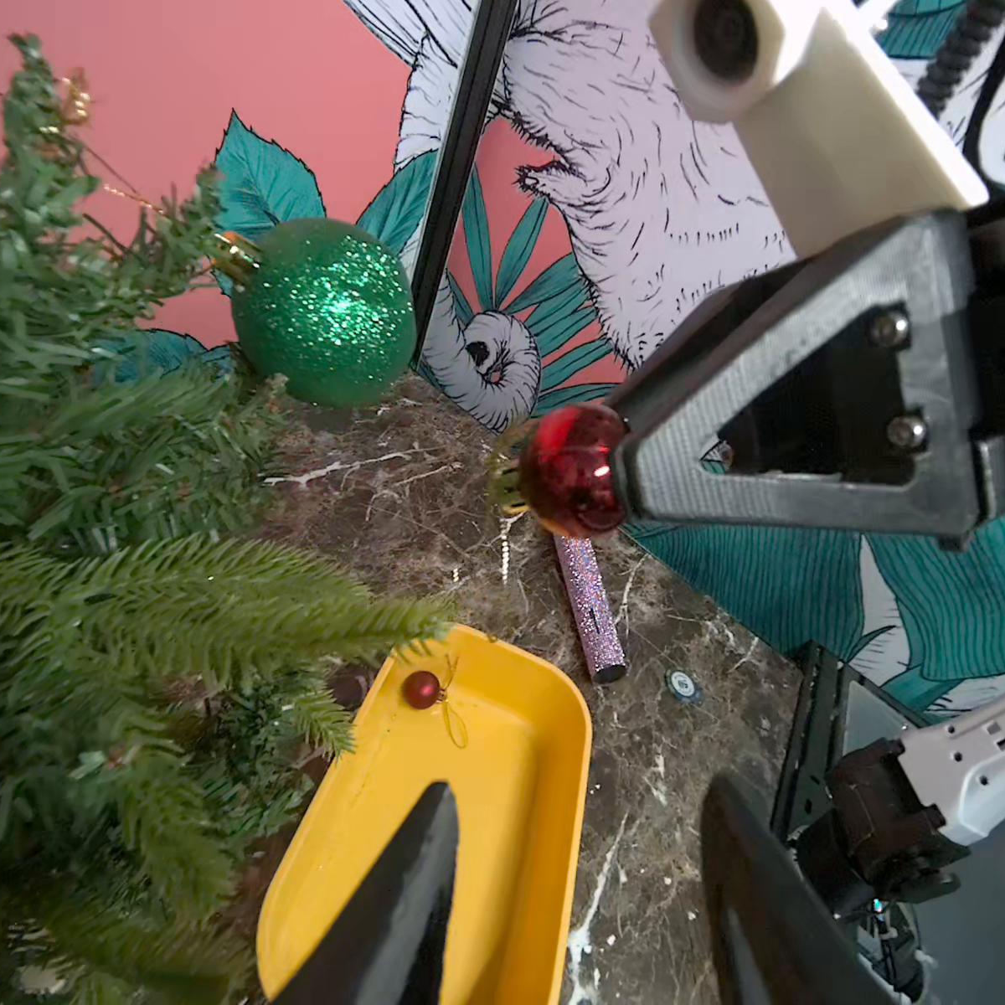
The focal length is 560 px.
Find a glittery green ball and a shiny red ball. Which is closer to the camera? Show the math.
Glittery green ball: pixel (326, 305), depth ~ 17.1 cm
Shiny red ball: pixel (566, 466), depth ~ 10.4 cm
Compare the depths: 10.4 < 17.1
Closer: shiny red ball
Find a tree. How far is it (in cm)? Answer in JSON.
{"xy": [58, 661], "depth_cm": 12.8}
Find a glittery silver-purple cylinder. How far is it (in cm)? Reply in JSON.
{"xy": [577, 559], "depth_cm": 62.6}
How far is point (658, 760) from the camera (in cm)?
51.8
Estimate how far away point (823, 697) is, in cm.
67.3
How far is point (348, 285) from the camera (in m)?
0.17
